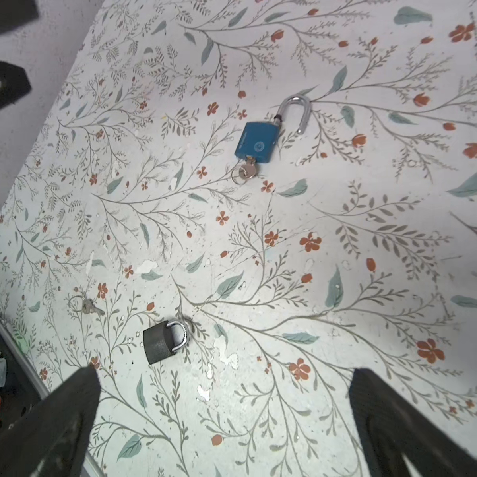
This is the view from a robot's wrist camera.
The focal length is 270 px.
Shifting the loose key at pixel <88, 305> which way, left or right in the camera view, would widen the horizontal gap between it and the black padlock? left
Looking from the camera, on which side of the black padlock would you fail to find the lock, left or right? left
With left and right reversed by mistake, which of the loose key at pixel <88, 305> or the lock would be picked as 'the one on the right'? the loose key
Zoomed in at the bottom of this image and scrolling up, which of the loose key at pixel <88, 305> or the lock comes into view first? the loose key
